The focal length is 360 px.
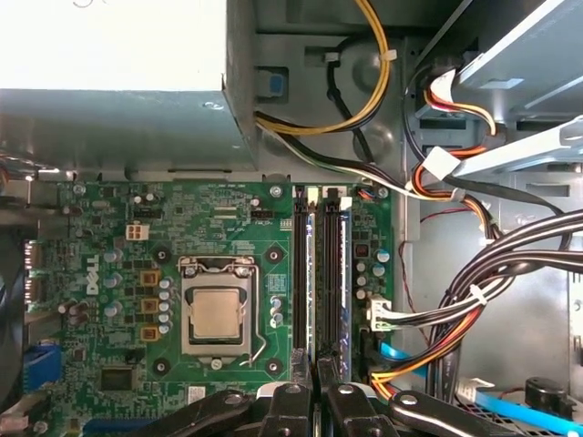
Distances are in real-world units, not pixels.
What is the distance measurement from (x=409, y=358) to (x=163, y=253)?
0.167m

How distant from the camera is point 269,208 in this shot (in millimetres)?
246

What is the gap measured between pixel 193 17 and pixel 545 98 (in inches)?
8.34

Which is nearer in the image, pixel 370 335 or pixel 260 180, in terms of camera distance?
pixel 370 335

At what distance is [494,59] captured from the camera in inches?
6.54

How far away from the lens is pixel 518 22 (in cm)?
14.5

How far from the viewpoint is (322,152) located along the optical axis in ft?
0.848

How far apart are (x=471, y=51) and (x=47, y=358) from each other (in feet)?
0.996

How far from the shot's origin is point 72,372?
0.240 m

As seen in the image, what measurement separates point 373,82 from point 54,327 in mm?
274

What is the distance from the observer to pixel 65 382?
239mm

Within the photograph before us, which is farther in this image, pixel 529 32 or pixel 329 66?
pixel 329 66

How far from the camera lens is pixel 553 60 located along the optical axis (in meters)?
0.165

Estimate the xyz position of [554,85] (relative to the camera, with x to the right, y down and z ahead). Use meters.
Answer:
(0.143, -0.075, 0.194)

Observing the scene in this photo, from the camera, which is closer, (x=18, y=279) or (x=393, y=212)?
(x=18, y=279)

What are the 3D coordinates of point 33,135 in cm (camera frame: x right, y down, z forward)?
(-11.3, -3.9, 15.6)

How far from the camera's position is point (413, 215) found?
0.833 feet

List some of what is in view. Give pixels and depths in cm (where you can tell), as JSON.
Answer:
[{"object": "ram", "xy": [311, 281]}, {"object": "CPU socket", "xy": [216, 314], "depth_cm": 23.8}, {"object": "similar thin strip", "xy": [345, 281], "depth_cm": 21.9}]
